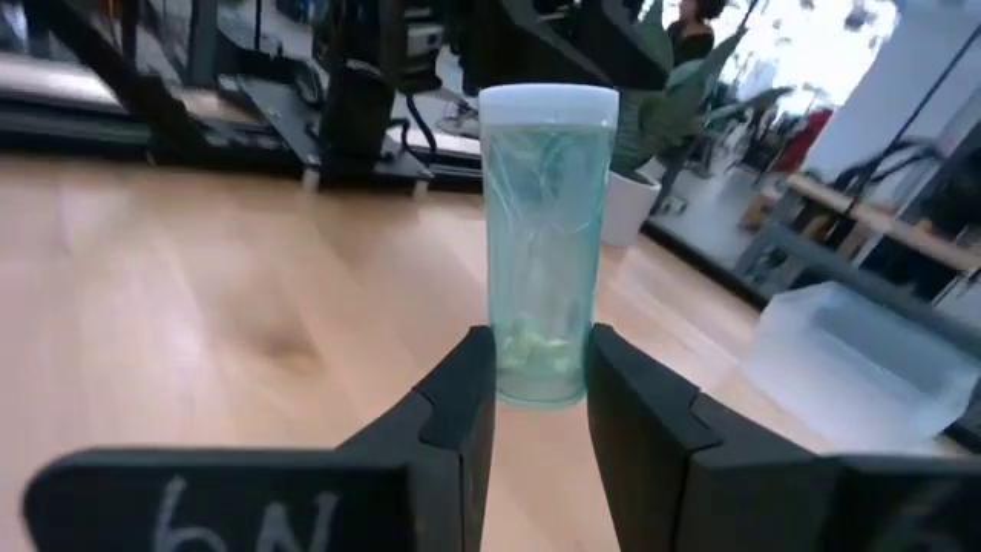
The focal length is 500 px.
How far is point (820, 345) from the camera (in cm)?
35.4
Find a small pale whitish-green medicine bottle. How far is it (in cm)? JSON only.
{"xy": [544, 247], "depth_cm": 9.8}
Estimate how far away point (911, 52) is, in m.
2.94
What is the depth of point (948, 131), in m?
2.77
